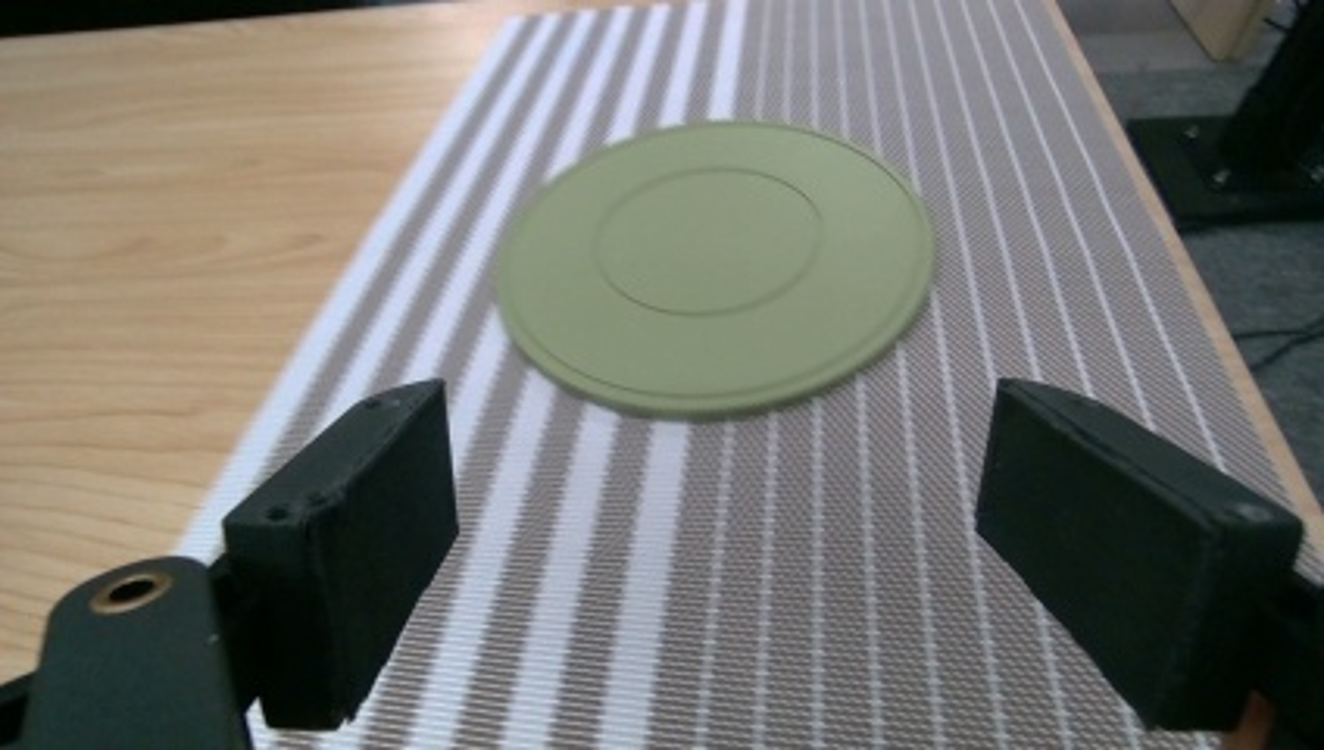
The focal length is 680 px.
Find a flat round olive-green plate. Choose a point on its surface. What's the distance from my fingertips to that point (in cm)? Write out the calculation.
Where the fingertips would meet: at (714, 414), depth ≈ 11.2 cm
Flat round olive-green plate: at (716, 267), depth ≈ 24.3 cm
Forward = object depth - fingertip depth = 24.3 - 11.2 = 13.1 cm
Right of the fingertips ≈ 1.1 cm
Down from the fingertips ≈ -4.5 cm
Straight-line distance = √(forward² + right² + down²) = √(13.1² + 1.1² + (-4.5)²) = 13.9 cm
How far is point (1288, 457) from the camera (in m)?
0.18
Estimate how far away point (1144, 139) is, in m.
1.28
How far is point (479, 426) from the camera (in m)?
0.22
